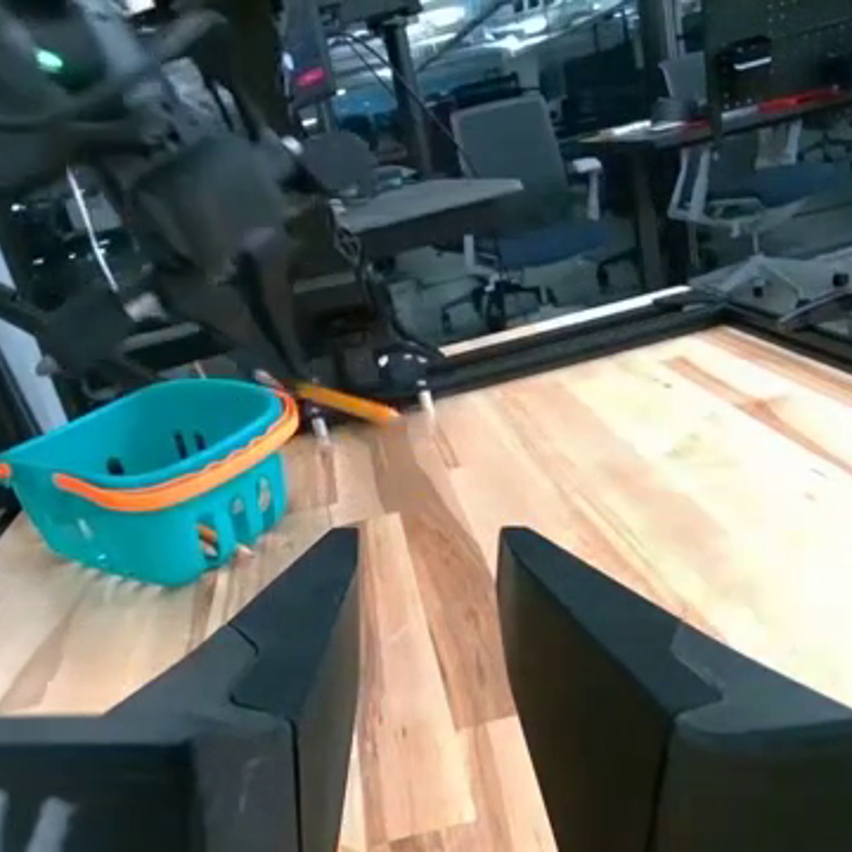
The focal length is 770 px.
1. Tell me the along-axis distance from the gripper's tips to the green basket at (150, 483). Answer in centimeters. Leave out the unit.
32.7
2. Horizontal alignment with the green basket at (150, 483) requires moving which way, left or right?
left
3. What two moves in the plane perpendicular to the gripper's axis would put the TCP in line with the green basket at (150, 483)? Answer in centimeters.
14.0 left, 14.0 down
